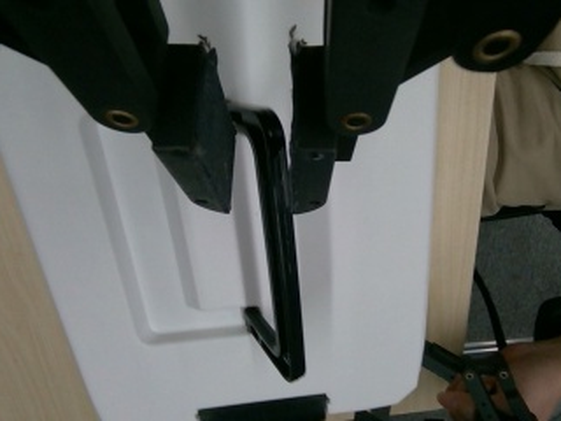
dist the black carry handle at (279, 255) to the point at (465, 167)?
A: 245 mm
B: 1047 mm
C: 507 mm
A
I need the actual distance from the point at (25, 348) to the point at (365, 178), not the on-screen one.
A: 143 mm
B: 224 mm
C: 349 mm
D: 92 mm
C
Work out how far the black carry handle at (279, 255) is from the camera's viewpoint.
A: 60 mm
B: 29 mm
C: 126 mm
C
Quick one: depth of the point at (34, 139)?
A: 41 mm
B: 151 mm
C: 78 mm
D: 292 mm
B
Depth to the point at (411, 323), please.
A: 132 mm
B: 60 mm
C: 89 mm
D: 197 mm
D
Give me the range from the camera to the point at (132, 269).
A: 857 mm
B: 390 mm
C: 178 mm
C
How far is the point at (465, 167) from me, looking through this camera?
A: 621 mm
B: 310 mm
B
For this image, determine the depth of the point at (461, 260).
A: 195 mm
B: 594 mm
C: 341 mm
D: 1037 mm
C
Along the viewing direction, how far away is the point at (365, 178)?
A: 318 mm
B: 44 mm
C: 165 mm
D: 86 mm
C
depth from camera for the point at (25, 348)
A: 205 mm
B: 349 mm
B
